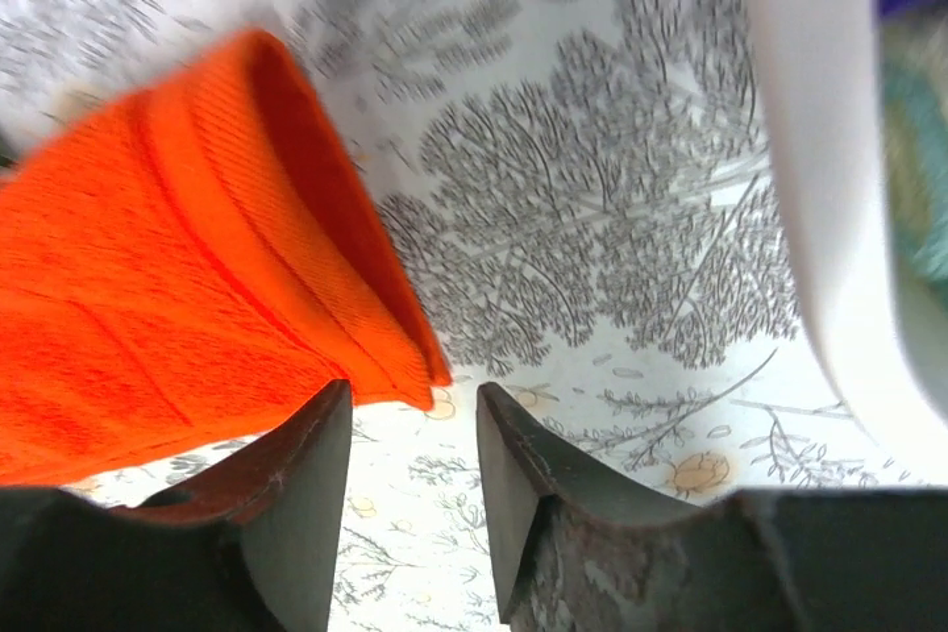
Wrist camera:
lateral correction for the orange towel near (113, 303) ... left
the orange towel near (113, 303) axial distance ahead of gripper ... 1.3 in
